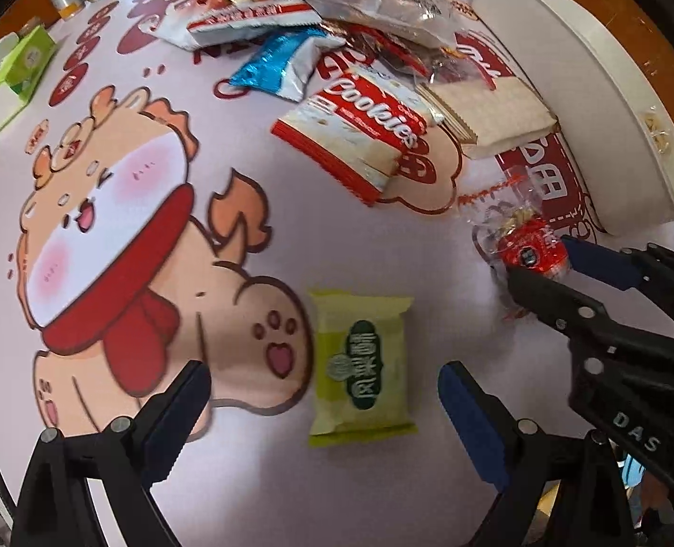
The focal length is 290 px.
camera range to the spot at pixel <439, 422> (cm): 13.1
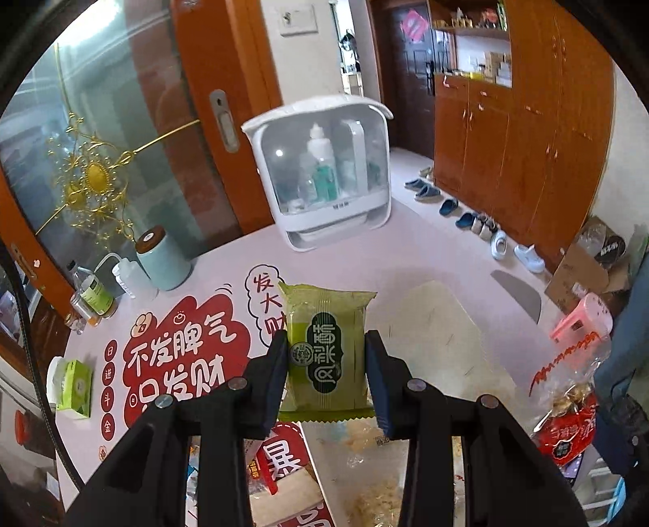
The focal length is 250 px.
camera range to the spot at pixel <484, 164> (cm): 141.2
